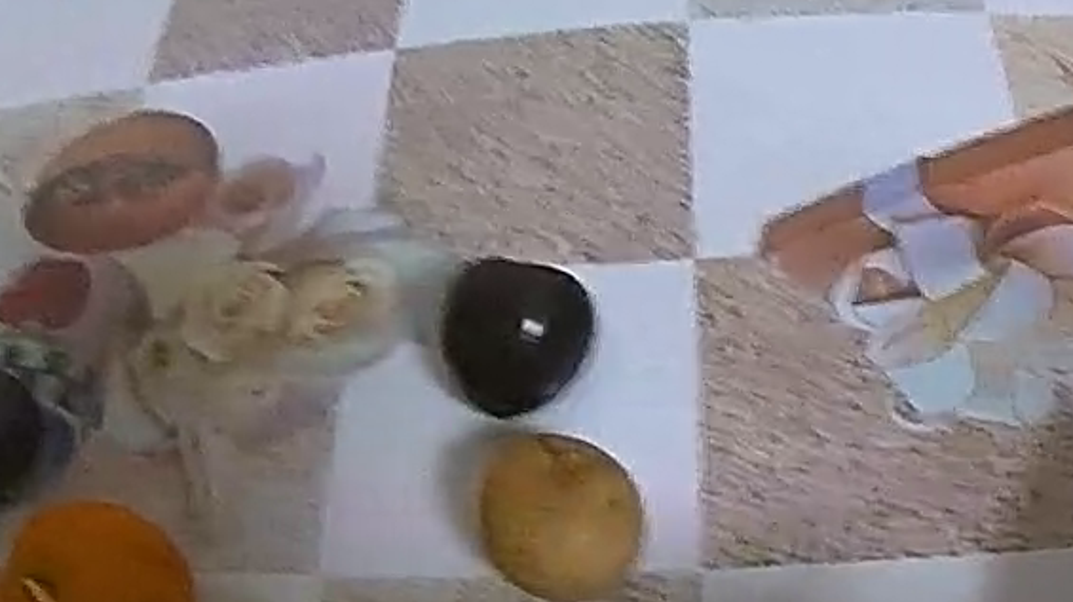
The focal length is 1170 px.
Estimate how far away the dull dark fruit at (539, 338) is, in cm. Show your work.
Real size ≈ 2.6 cm
Edges: (441, 338), (593, 338)
Size in the image = 593 - 441 = 152 px
Distance = focal length · real size / size in the image = 1170 · 2.6 / 152 = 20.0 cm
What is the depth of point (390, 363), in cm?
21.4
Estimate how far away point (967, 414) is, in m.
0.198
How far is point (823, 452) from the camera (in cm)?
19.7
